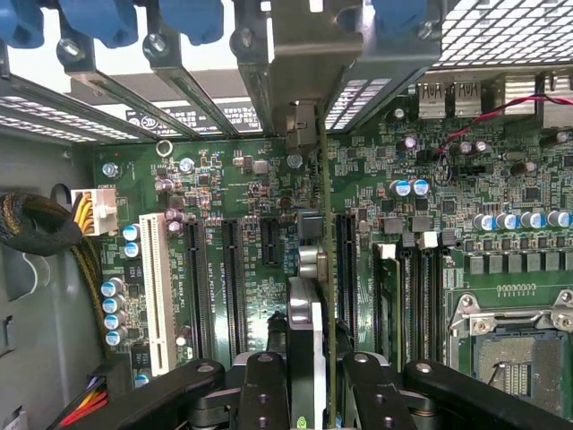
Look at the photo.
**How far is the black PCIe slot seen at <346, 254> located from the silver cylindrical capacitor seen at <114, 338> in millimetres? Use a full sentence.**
In the real scene, the black PCIe slot seen at <346, 254> and the silver cylindrical capacitor seen at <114, 338> are separated by 133 mm, point to point.

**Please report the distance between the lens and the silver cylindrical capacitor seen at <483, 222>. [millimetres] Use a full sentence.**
The silver cylindrical capacitor seen at <483, 222> is at a depth of 184 mm.

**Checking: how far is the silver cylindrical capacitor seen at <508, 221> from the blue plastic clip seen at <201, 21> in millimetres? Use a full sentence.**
The direct distance between the silver cylindrical capacitor seen at <508, 221> and the blue plastic clip seen at <201, 21> works out to 180 mm.

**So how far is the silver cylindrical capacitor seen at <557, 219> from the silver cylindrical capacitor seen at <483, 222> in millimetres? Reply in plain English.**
Straight-line distance, the silver cylindrical capacitor seen at <557, 219> to the silver cylindrical capacitor seen at <483, 222>: 40 mm.

